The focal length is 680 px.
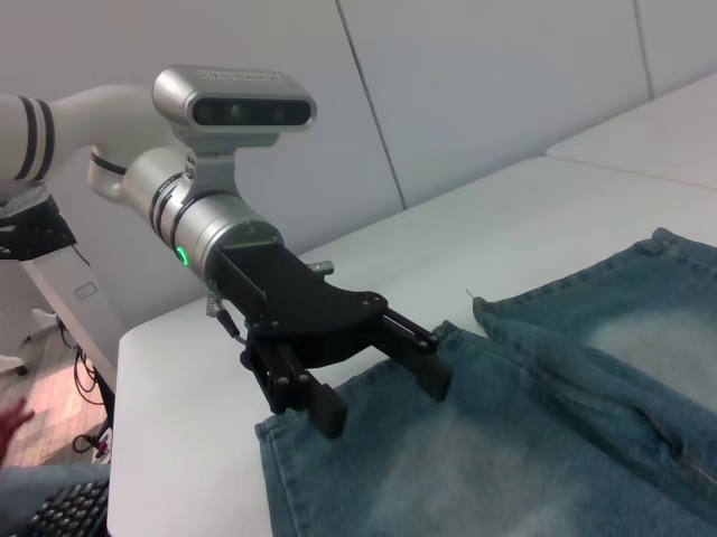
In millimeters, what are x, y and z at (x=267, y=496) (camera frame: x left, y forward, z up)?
(63, 441, -146)

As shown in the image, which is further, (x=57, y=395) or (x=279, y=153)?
(x=57, y=395)

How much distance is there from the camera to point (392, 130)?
858 mm

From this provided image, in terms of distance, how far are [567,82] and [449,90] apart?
168mm

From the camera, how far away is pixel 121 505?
490 mm

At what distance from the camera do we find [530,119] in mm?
909

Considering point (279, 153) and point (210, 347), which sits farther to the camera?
point (279, 153)

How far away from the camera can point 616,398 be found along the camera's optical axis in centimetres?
37.2

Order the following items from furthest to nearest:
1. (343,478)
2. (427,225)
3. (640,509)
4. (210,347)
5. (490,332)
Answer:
(427,225)
(210,347)
(490,332)
(343,478)
(640,509)

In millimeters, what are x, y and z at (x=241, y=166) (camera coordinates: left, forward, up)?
(148, 817, 126)

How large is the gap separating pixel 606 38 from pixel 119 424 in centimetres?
75.6

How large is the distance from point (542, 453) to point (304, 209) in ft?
1.770

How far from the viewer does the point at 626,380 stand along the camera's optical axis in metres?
0.380

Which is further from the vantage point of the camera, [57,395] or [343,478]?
[57,395]

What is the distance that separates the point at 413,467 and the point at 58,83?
57.0cm

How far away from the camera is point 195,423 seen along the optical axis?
56.0 centimetres

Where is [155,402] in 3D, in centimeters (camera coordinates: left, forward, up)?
(19.0, 61.9, -11.9)

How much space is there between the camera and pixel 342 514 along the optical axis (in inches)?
15.80

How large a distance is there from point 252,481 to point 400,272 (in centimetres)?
30.0

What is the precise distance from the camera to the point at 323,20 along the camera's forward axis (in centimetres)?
79.1

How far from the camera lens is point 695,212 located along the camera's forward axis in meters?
0.605

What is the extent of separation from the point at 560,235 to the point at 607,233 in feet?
0.146

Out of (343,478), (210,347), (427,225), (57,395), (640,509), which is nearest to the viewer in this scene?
(640,509)
